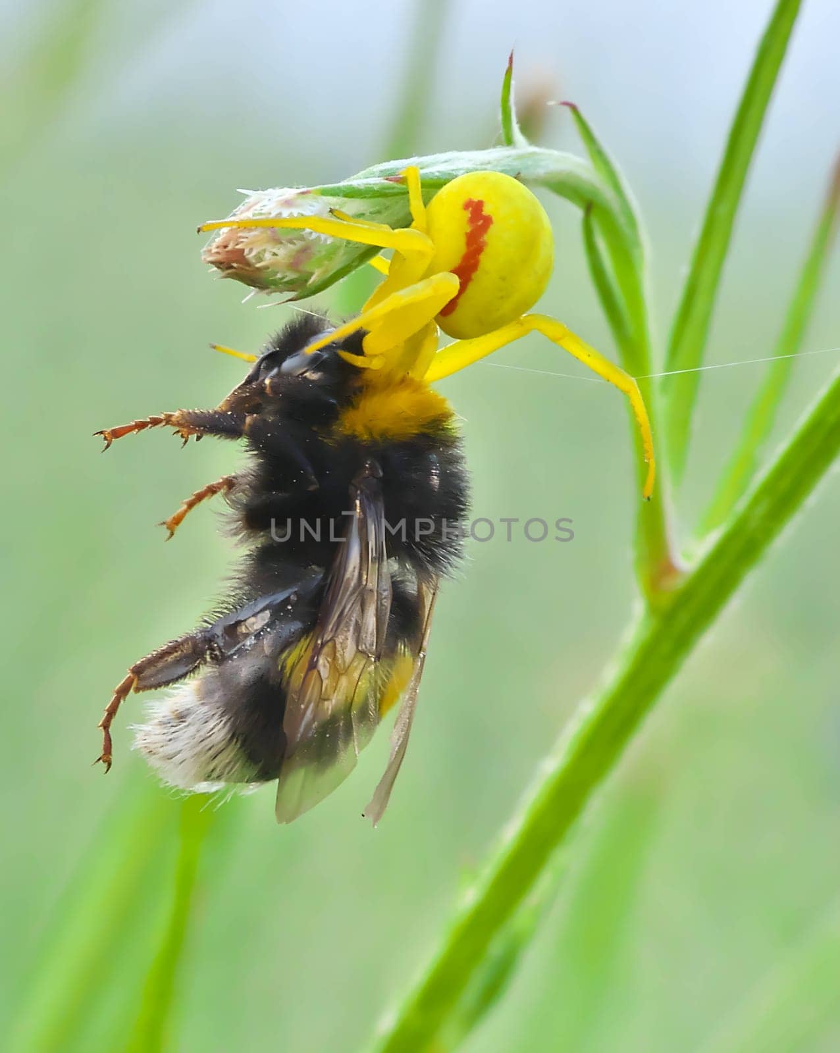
### What's the camera's distance to the flower bud?
(1) 9.1 cm (2) 4.7 cm
2

### What distance is there between the flower bud located at (298, 247) and the yellow crab spider located at (458, 283)?
0.6 cm

